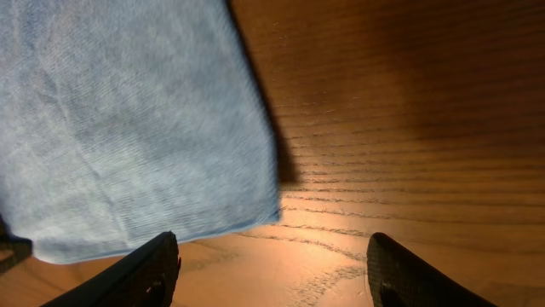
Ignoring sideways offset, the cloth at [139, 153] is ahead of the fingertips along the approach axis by 10.0 cm.
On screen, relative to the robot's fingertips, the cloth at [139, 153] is higher.
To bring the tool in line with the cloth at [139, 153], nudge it left.
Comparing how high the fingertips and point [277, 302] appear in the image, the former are higher.
